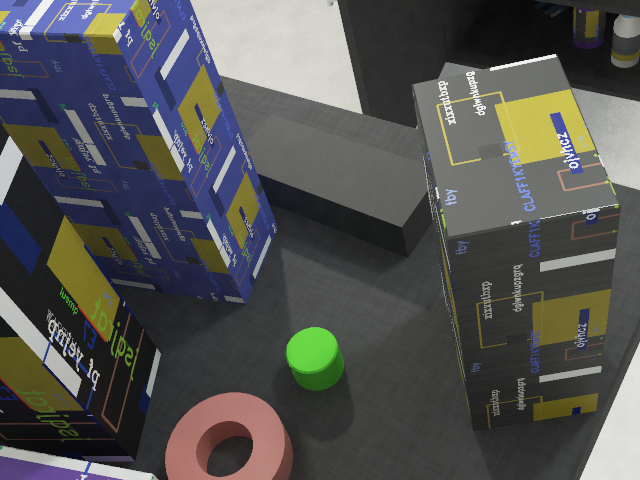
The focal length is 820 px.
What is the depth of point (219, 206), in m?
0.471
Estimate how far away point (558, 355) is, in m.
0.384
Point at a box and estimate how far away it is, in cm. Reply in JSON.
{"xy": [519, 238], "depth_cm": 31.3}
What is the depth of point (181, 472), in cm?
43.8
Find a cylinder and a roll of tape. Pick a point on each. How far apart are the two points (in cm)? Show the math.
Cylinder: pixel (315, 358), depth ≈ 46.1 cm
Roll of tape: pixel (222, 426), depth ≈ 45.6 cm
Offset in the image plane ≈ 6.4 cm
Depth offset = 46.1 − 45.6 = 0.5 cm
Distance = √(offset in the image plane² + depth offset²) = √(6.4² + 0.5²) = 6.4 cm
